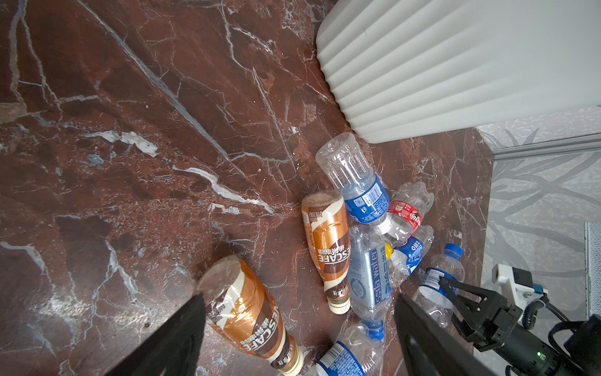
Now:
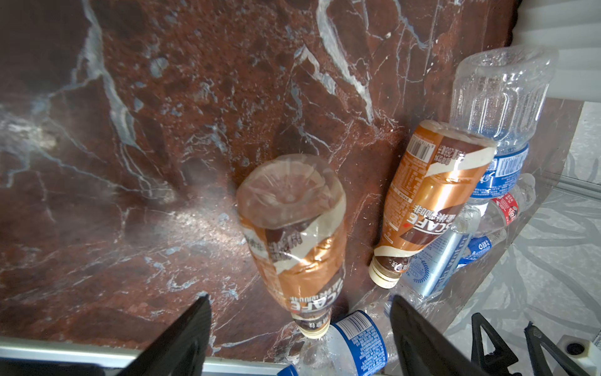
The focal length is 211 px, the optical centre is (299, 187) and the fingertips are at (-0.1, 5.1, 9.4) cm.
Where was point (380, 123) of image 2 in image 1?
[280, 210]
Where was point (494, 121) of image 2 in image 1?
[345, 179]
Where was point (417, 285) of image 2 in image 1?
[364, 301]
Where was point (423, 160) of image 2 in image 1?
[307, 223]
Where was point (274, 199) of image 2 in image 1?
[211, 289]
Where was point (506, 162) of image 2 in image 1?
[367, 196]
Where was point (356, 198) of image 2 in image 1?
[287, 259]
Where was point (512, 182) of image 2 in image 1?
[383, 204]
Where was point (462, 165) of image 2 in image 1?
[331, 214]
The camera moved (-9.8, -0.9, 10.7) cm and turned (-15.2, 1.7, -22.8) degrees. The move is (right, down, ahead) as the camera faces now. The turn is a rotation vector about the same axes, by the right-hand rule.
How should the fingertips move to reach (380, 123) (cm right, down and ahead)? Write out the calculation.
Match in image 1: (280, 210)
Lens distortion: small
Corrected for the turn = (280, 210) rotated by (15.2, -1.7, 22.8) degrees = (277, 145)
Parallax in x = 277 − 380 = -103 px
Pixels from centre = 277 − 299 = -22 px
Depth = (focal length × move right − pixels from centre × move ahead) ÷ parallax = (211 × (-9.8) − (-22) × 10.7) ÷ (-103) = (-2067.8 − (-235.4)) ÷ (-103) = -1832.4 ÷ (-103) = 17.8 cm
Right of the camera ≈ 6.9 cm
Down from the camera ≈ -5.1 cm
From the fingertips = (right, down, depth) − fingertips = (6.9, -5.1, 17.8) − (-0.1, 5.1, 9.4) = (7.0, -10.2, 8.4) cm
Would closing now pinch that exact spot? no
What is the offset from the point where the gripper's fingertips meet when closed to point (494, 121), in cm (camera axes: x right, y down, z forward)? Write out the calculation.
Match in image 1: (345, 179)
Lens distortion: small
Corrected for the turn = (345, 179) rotated by (15.2, -1.7, 22.8) degrees = (351, 141)
Parallax in x = 351 − 494 = -143 px
Pixels from centre = 351 − 299 = 52 px
Depth = (focal length × move right − pixels from centre × move ahead) ÷ parallax = (211 × (-9.8) − 52 × 10.7) ÷ (-143) = (-2067.8 − 556.4) ÷ (-143) = -2624.2 ÷ (-143) = 18.4 cm
Right of the camera ≈ 17.1 cm
Down from the camera ≈ -5.4 cm
From the fingertips = (right, down, depth) − fingertips = (17.1, -5.4, 18.4) − (-0.1, 5.1, 9.4) = (17.2, -10.5, 9.0) cm
Would closing now pinch that exact spot? no
